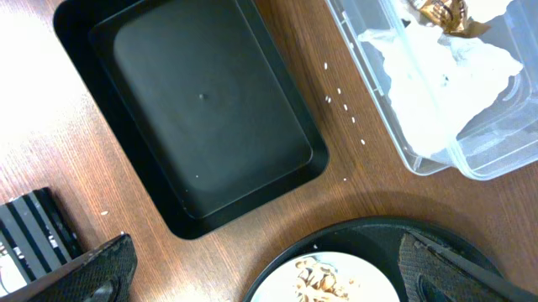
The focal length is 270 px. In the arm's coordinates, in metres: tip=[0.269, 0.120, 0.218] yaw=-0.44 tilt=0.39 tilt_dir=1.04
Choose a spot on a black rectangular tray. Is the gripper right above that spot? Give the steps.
Black rectangular tray: at (176, 59)
Where the gripper would land: (261, 167)
Gap right in the picture ≈ -0.097 m
Gap up in the picture ≈ 0.122 m
Picture right, in the arm's axes = (cos(yaw), sin(yaw)) = (cos(-0.44), sin(-0.44)) = (0.905, -0.426)
Picture up, in the arm's axes = (-sin(yaw), cos(yaw)) = (0.426, 0.905)
Move = gap right × picture right + gap up × picture up = -0.097 × (0.905, -0.426) + 0.122 × (0.426, 0.905) = (-0.036, 0.152) m
Target = tip + move = (0.269, 0.120) + (-0.036, 0.152) = (0.233, 0.272) m
Length of the move = √((-0.036)² + 0.152²) = 0.156 m
Lined up (within 0.02 m)? 0.156 ≥ 0.02, so no
